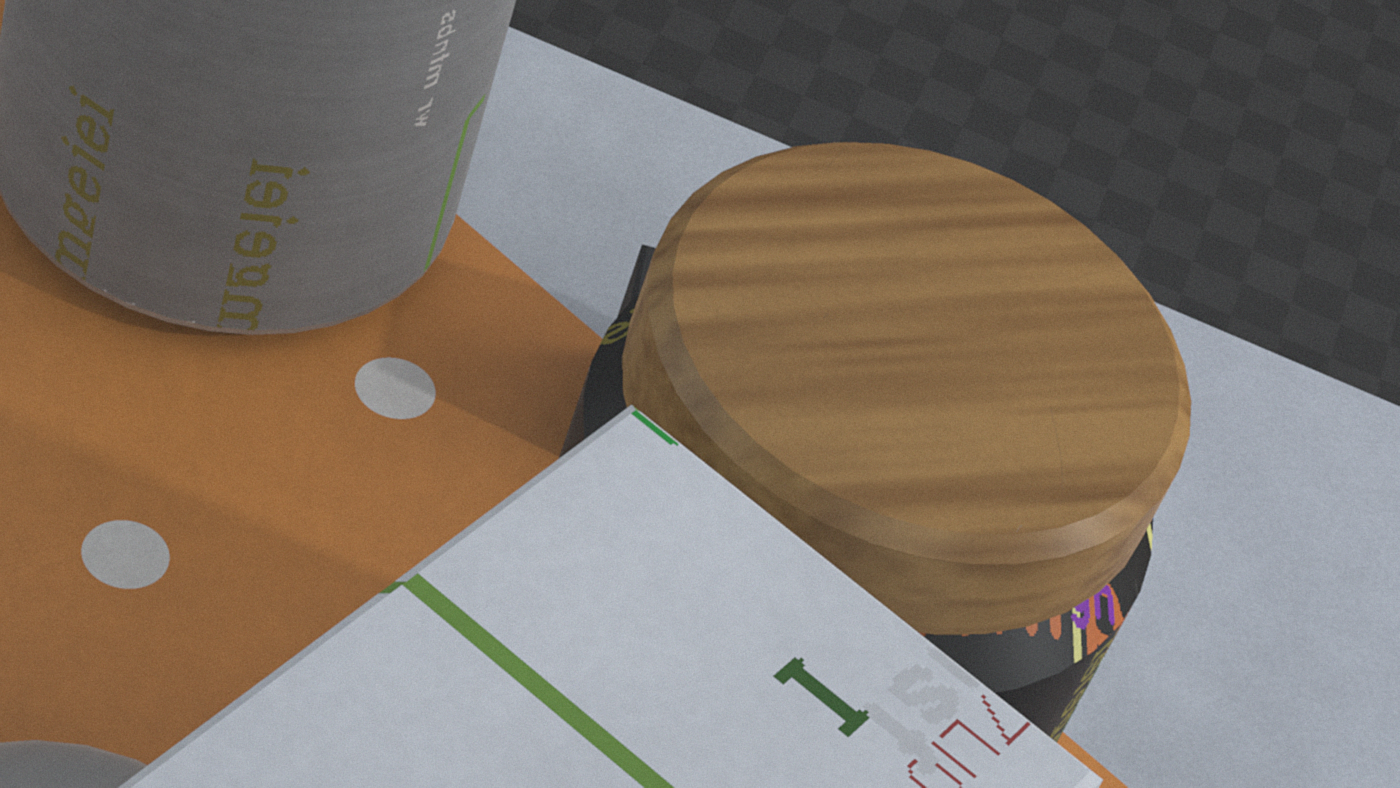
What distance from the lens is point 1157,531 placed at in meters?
0.47

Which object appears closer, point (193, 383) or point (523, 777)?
point (523, 777)

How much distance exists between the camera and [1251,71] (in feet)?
5.26

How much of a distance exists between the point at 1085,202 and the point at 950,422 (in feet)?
3.92

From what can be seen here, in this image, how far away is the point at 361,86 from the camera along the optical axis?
419mm

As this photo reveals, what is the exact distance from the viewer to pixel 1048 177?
151.2cm

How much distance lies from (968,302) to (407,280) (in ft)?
0.46

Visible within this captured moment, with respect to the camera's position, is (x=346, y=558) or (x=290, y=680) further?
(x=346, y=558)

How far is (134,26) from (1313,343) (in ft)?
3.69

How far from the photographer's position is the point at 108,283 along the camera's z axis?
0.45 metres

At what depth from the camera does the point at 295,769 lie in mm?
189

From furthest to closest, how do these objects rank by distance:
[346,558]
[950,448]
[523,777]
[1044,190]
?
[1044,190] > [346,558] > [950,448] > [523,777]

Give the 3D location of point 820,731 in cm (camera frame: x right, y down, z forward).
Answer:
(0.7, 2.0, 20.0)

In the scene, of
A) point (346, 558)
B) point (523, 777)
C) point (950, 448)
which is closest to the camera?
point (523, 777)

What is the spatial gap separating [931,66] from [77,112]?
1138 mm

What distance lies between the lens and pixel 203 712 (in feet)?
1.35

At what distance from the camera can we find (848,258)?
1.102 feet

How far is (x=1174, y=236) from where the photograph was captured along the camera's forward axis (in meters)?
1.51

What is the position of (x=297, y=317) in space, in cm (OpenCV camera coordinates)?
(-5.4, -1.0, 44.9)

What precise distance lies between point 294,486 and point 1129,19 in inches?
47.71

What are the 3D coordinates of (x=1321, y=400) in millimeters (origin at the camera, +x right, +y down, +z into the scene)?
(93, 1, 500)

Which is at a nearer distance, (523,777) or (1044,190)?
(523,777)

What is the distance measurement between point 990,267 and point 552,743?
154 millimetres
